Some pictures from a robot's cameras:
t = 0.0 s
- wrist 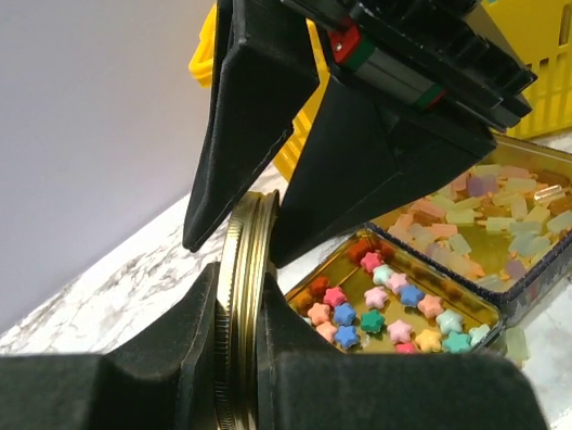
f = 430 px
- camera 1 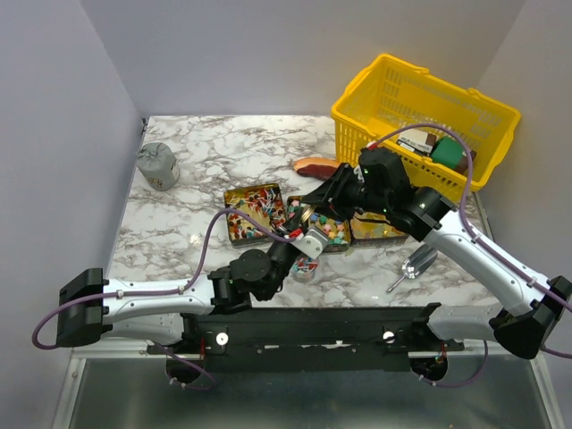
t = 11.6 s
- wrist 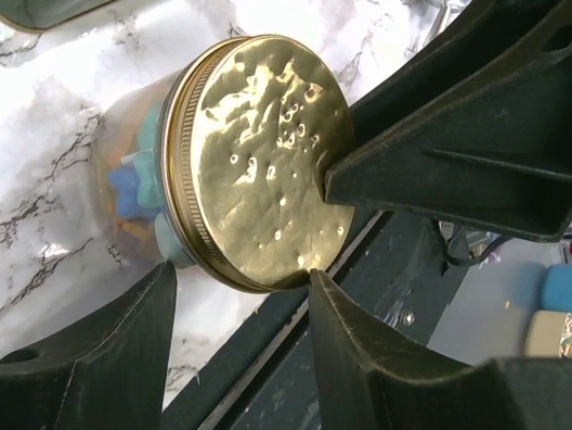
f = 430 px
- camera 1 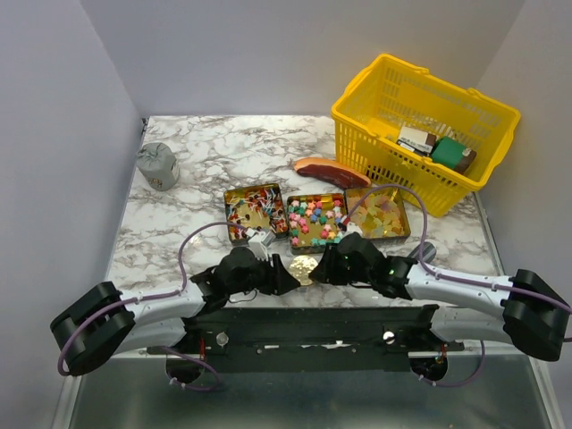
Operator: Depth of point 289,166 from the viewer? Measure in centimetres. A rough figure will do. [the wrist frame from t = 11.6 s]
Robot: 14 centimeters
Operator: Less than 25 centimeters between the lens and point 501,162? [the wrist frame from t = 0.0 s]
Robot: no
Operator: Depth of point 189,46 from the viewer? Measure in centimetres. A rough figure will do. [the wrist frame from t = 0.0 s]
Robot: 65 centimeters
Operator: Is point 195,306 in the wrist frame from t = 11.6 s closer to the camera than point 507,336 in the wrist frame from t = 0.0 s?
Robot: yes
